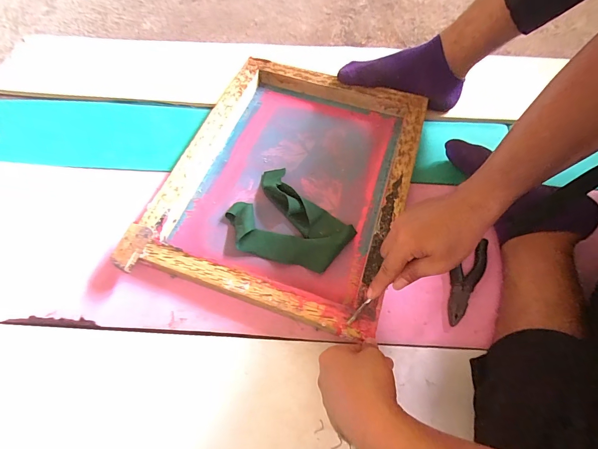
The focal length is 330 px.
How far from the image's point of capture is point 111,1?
81.7 centimetres

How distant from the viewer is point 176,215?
20.34 inches

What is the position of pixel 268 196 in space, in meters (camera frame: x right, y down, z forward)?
(-0.050, -0.047, 0.538)

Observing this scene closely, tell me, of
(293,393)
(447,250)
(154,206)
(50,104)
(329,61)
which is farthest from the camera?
(329,61)

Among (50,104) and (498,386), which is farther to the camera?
(50,104)

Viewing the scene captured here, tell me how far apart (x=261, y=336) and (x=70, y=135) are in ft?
1.74

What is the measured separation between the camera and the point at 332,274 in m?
0.48

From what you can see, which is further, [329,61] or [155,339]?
[329,61]

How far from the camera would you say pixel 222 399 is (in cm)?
41.2

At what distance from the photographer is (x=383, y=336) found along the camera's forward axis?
446 mm

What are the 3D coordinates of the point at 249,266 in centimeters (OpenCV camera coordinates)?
(-7.5, 6.4, 49.5)

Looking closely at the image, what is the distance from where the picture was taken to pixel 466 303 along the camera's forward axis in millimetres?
455

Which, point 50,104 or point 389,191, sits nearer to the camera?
point 389,191

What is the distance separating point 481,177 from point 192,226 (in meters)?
0.41

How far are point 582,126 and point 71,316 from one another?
0.65 m

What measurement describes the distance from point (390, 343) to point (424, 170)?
314 mm

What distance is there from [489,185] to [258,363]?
356 millimetres

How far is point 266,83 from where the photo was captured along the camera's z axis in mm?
654

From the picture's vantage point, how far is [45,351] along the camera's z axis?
0.44 m

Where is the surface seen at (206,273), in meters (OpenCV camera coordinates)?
(-0.129, 0.068, 0.456)

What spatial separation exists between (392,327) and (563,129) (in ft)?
0.99

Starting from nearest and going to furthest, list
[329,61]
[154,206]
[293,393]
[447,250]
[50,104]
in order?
1. [447,250]
2. [293,393]
3. [154,206]
4. [50,104]
5. [329,61]

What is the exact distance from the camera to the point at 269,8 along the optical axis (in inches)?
32.38
